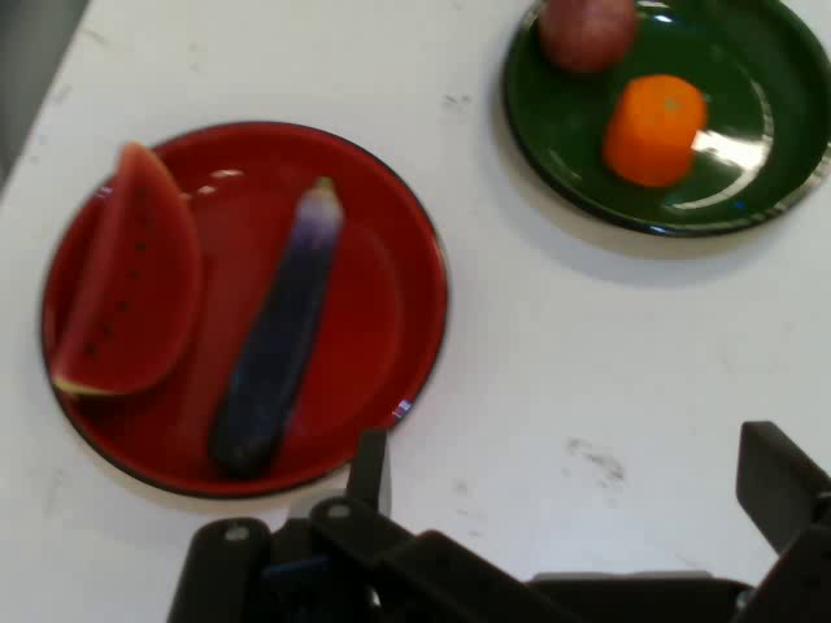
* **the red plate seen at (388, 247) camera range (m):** 0.505
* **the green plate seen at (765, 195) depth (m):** 0.505
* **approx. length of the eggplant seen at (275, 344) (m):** 0.182
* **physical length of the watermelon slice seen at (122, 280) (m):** 0.138
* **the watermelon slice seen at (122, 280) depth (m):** 0.435
